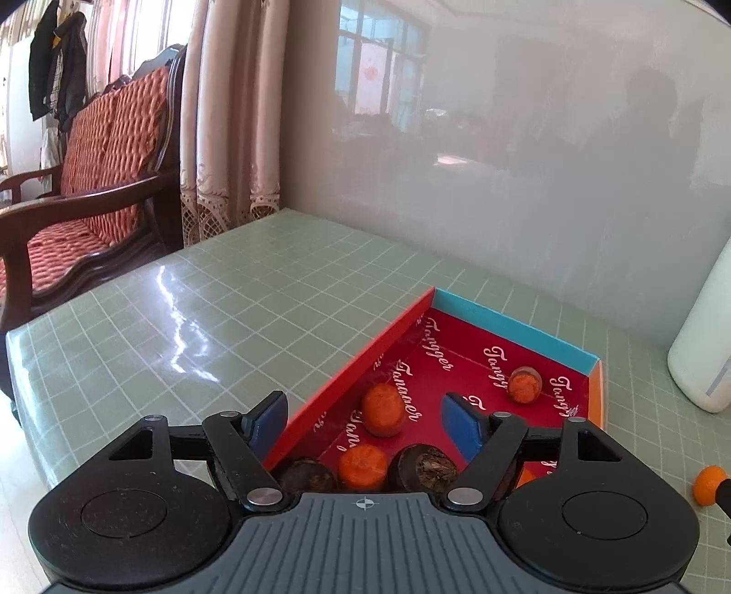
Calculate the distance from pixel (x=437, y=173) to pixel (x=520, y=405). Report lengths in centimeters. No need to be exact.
37 cm
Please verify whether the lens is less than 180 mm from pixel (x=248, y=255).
no
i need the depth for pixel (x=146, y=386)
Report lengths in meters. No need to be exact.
0.23 m
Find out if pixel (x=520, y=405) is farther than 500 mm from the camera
no
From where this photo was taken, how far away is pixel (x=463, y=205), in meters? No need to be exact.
0.48 m
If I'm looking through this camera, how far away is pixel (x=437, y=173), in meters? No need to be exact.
0.48 m
